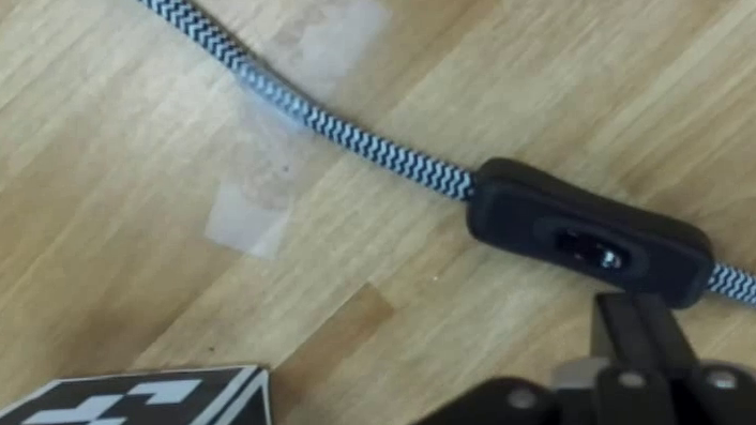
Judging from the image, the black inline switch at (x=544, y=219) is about 5.7 centimetres long.
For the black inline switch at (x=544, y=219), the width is 1.9 centimetres.
